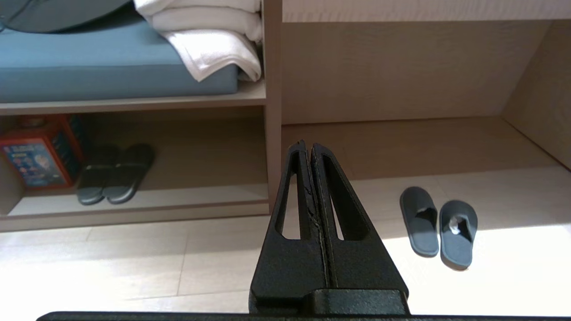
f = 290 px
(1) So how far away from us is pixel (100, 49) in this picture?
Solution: 67.2 cm
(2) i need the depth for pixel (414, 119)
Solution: 140.4 cm
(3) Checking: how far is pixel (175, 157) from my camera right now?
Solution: 106.5 cm
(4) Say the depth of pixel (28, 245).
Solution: 85.6 cm
